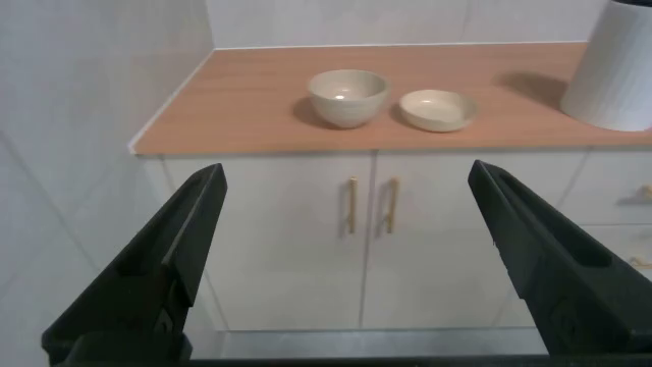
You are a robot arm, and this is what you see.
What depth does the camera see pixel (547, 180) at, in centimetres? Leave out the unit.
62.8
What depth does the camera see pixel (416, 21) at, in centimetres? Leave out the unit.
92.9
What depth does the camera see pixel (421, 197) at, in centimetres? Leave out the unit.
63.9
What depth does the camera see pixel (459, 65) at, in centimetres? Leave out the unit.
83.1
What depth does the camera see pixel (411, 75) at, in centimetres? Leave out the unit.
77.5
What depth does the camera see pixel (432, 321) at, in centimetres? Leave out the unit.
92.6
